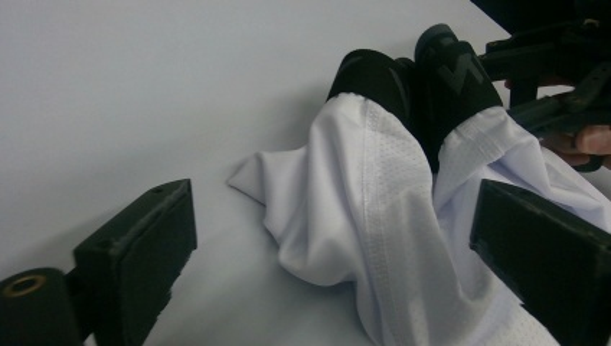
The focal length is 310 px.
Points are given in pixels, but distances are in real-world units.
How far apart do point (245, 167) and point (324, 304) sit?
65 millimetres

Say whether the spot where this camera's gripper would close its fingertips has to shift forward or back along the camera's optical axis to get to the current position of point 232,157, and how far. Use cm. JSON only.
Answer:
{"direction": "forward", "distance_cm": 3.0}

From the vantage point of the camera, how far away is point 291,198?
12.1cm

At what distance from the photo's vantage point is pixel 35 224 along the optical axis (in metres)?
0.098

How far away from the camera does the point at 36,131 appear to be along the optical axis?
4.48 inches

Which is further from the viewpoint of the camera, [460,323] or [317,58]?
[317,58]

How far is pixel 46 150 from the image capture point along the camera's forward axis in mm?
112

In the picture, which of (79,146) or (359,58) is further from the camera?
(359,58)

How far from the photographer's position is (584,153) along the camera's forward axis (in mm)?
206

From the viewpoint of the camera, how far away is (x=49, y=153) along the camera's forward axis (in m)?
0.111

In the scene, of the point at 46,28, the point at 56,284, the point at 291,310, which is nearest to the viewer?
the point at 56,284

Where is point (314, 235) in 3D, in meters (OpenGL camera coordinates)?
(0.004, -0.022, -0.108)

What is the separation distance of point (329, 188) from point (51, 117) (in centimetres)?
11.0

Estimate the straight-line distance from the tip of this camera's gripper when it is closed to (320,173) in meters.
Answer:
0.009

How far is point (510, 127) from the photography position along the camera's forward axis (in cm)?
12.2

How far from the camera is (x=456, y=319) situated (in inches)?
3.70

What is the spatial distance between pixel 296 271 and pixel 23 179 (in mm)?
97

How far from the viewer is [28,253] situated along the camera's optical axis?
0.307 feet

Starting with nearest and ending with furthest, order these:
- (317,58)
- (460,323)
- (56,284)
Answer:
1. (56,284)
2. (460,323)
3. (317,58)

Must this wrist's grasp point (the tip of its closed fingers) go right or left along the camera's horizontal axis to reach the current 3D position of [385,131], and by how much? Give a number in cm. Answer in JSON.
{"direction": "right", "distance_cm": 2.3}

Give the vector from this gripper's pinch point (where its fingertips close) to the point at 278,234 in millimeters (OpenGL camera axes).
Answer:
(-20, -17, -9)

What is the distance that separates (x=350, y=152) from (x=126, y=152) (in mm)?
89

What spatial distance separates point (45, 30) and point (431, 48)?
7.03 inches

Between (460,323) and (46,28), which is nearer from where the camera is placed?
(460,323)

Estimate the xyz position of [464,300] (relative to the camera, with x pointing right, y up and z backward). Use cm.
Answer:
(4.8, -3.8, -9.3)

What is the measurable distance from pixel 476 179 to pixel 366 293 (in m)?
0.062

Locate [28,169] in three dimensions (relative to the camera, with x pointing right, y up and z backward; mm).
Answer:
(-95, 1, -106)
